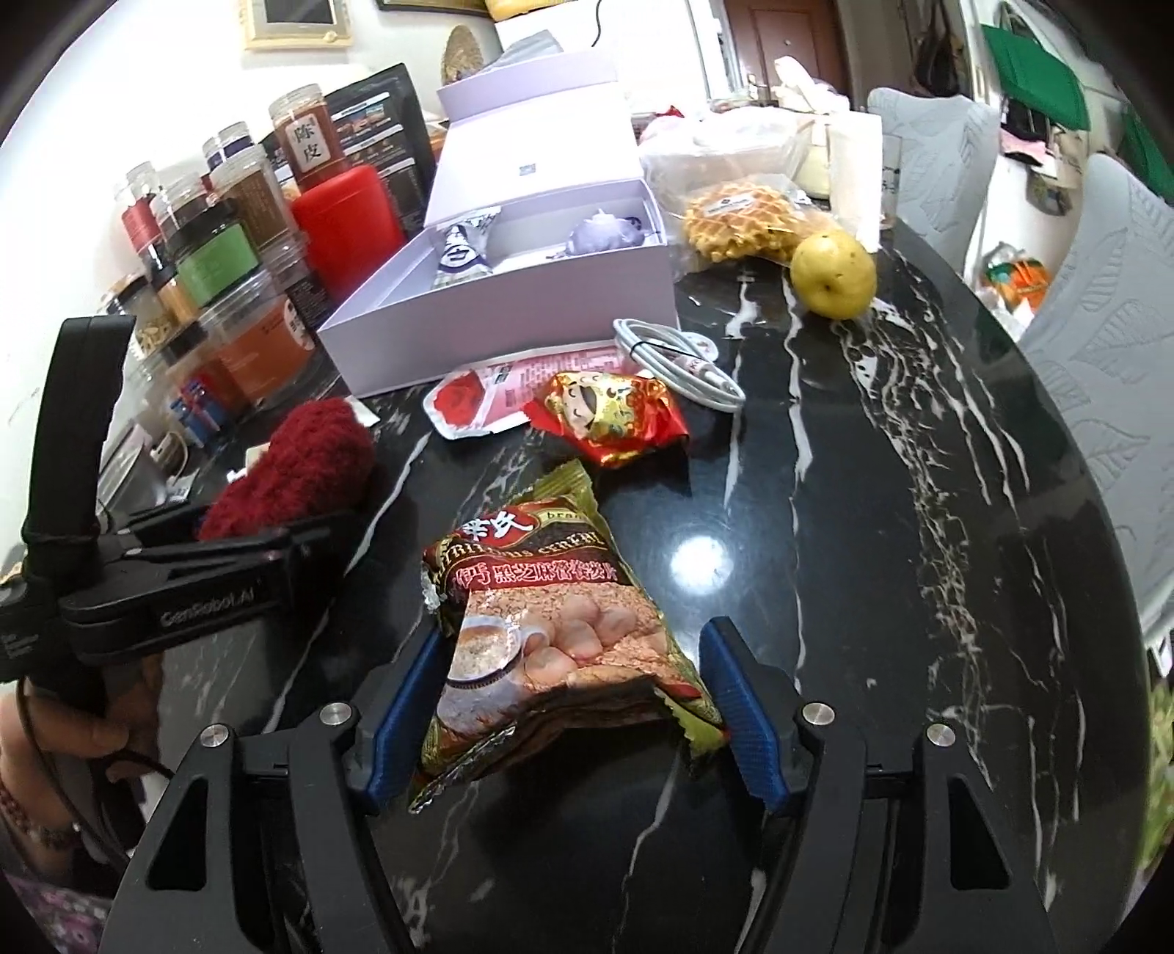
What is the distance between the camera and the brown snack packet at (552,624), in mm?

94mm

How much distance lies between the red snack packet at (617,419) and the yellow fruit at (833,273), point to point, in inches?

6.1in

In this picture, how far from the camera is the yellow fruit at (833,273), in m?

0.193m

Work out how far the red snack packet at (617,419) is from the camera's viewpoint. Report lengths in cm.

16.8cm

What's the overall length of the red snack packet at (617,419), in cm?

6.4cm

